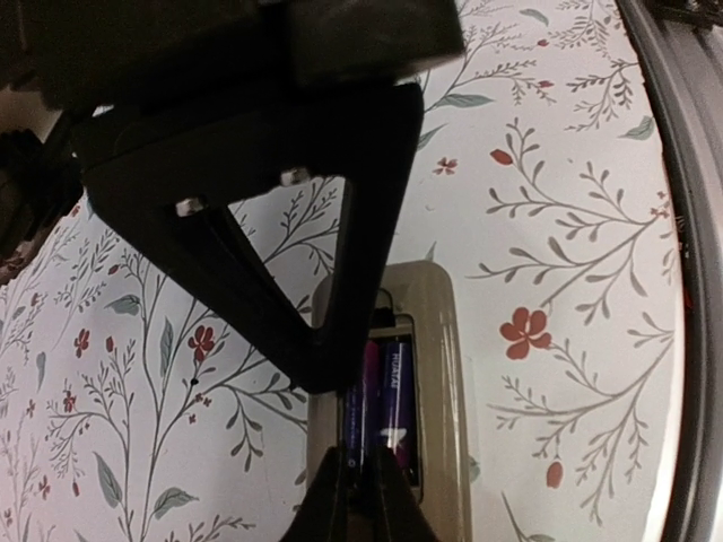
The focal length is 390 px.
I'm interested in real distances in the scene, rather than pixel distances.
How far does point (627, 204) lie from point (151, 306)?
8.86 inches

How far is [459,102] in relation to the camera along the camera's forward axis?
181 mm

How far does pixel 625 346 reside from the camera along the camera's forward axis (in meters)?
0.11

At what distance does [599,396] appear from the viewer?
10.5 centimetres

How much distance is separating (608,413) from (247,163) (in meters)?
0.13

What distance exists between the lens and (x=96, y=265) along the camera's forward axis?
0.681 ft

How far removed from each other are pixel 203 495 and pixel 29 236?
113mm

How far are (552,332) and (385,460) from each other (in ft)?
0.24

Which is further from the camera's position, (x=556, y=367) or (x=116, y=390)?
(x=116, y=390)

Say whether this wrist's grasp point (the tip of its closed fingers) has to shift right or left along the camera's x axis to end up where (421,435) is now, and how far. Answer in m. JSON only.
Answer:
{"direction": "right", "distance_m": 0.017}

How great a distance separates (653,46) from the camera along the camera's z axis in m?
0.17

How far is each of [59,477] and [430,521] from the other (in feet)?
0.66

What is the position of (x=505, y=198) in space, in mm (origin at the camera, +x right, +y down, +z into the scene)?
(60, -28, 149)

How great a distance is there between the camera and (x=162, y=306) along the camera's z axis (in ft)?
0.57

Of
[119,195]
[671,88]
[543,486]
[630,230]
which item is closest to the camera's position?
[119,195]

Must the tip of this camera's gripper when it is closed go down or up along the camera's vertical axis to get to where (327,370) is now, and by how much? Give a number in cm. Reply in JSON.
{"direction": "up", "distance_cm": 2.4}

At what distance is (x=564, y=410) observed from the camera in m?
0.11

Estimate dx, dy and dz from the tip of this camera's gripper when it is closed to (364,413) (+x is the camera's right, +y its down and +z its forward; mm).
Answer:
(1, -10, 9)

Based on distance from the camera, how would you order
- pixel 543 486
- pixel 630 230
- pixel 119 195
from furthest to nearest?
pixel 630 230
pixel 543 486
pixel 119 195

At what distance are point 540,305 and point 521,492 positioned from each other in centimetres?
6.4

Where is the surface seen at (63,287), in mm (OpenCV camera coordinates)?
(-202, 14, 211)

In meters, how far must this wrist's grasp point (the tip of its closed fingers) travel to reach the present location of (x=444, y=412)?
0.03

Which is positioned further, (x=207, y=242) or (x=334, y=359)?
(x=334, y=359)

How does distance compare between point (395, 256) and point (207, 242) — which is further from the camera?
point (395, 256)

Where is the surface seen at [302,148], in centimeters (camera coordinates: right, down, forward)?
(-0.9, -2.0, 6.2)

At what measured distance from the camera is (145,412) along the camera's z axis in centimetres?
14.9

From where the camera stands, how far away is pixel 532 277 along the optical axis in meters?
0.13
